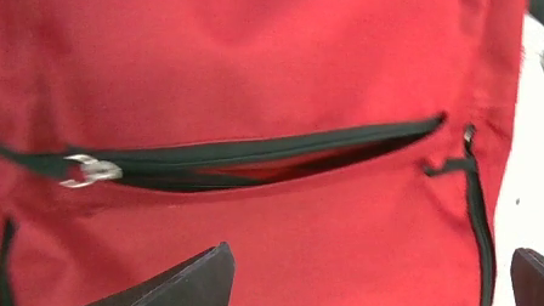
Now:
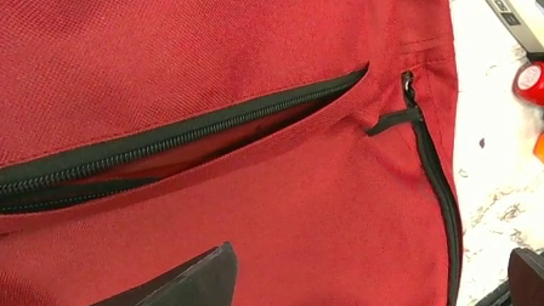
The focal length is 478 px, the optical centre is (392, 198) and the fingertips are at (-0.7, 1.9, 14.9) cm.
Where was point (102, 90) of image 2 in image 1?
[247, 99]
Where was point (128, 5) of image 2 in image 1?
[284, 29]
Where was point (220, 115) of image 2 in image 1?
[325, 137]
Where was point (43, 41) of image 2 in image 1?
[214, 48]
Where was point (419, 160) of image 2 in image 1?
[466, 206]
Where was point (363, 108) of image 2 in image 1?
[433, 151]
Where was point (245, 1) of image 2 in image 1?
[369, 42]
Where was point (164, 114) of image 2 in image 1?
[286, 128]
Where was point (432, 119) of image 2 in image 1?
[484, 171]
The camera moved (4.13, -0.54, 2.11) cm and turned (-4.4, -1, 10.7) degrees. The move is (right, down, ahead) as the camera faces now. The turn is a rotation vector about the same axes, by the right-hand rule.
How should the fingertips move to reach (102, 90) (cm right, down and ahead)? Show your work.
Match in image 1: (247, 99)
Lens distortion: small
With the camera's turn undone = (247, 99) rotated by (4.4, 1, -10.7) degrees = (234, 89)
Shift in x = 234 − 102 = 132 px
Pixels from centre = 234 − 392 = -158 px
Depth = (focal length × move right − pixels from centre × move ahead) / shift = (478 × 4.13 − (-158) × 2.11) / 132 = (1974.14 − (-333.38)) / 132 = 2307.52 / 132 = 17.5 cm
Right of the camera ≈ -10.8 cm
Down from the camera ≈ -4.0 cm
From the fingertips = (right, down, depth) − fingertips = (-10.8, -4.0, 17.5) − (-0.7, 1.9, 14.9) = (-10.1, -5.9, 2.6) cm
Between the fingers? no
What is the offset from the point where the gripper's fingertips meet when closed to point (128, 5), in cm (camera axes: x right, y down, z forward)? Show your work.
Match in image 1: (284, 29)
Lens distortion: small
With the camera's turn undone = (284, 29) rotated by (4.4, 1, -10.7) degrees = (256, 11)
Shift in x = 256 − 128 = 128 px
Pixels from centre = 256 − 392 = -136 px
Depth = (focal length × move right − pixels from centre × move ahead) / shift = (478 × 4.13 − (-136) × 2.11) / 128 = (1974.14 − (-286.96)) / 128 = 2261.1 / 128 = 17.7 cm
Right of the camera ≈ -9.9 cm
Down from the camera ≈ -7.3 cm
From the fingertips = (right, down, depth) − fingertips = (-9.9, -7.3, 17.7) − (-0.7, 1.9, 14.9) = (-9.2, -9.2, 2.8) cm
Between the fingers? no
